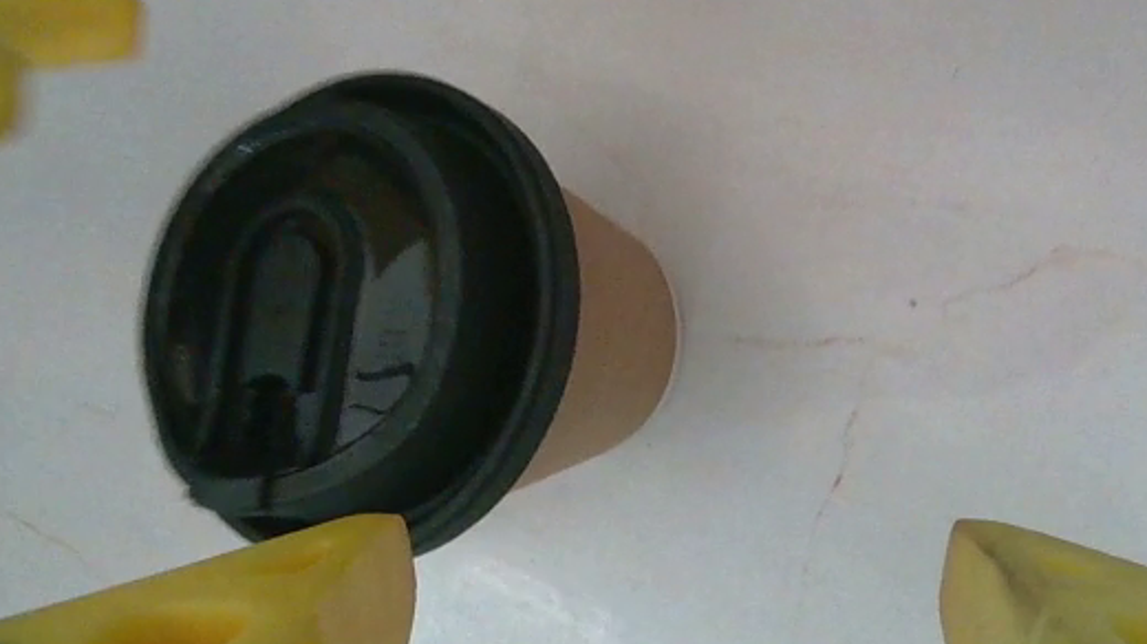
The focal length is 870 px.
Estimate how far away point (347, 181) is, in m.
0.147
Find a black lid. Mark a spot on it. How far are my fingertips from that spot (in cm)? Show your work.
Where the fingertips would meet: at (678, 559), depth ≈ 9.4 cm
Black lid: at (358, 327), depth ≈ 14.1 cm
Ahead = object depth − fingertip depth = 14.1 − 9.4 = 4.7 cm
Right of the fingertips ≈ -5.1 cm
Down from the fingertips ≈ -2.1 cm
Total distance = √(ahead² + right² + down²) = √(4.7² + (-5.1)² + (-2.1)²) = 7.2 cm
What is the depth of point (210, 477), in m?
0.137
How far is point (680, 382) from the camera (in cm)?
23.5
